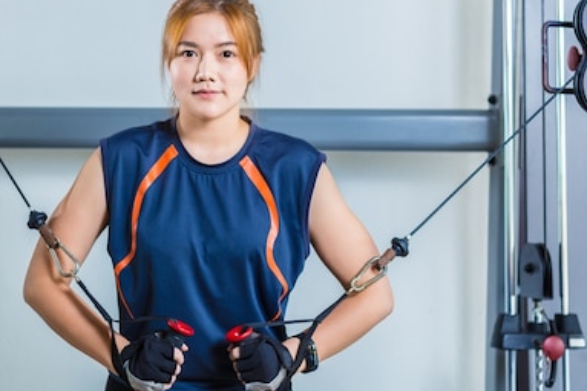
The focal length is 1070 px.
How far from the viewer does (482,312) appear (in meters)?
2.74

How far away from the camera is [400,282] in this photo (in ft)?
8.92

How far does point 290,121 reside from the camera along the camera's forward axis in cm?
252

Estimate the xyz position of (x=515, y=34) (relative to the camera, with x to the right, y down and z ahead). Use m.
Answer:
(0.52, -0.38, 2.58)

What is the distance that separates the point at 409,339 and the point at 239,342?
46.6 inches

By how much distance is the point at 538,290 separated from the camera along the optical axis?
2349 mm

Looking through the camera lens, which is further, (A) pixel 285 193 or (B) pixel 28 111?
(B) pixel 28 111

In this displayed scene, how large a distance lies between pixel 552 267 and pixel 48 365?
49.8 inches

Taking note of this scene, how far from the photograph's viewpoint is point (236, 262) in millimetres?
1702

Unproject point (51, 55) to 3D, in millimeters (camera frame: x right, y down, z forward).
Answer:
(-610, -352, 2672)

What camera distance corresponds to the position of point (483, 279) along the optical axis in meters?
2.74

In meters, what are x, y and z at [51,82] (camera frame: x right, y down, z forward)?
(-0.61, -0.29, 2.67)

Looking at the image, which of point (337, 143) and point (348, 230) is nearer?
point (348, 230)

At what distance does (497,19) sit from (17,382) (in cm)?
150

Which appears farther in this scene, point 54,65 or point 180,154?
point 54,65

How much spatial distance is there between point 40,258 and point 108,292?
88cm

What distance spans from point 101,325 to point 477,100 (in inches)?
51.2

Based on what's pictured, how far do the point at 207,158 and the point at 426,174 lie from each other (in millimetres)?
1076

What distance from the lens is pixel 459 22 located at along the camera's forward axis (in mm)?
2695

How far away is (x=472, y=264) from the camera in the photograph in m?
2.73

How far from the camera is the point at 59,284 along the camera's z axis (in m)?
1.77
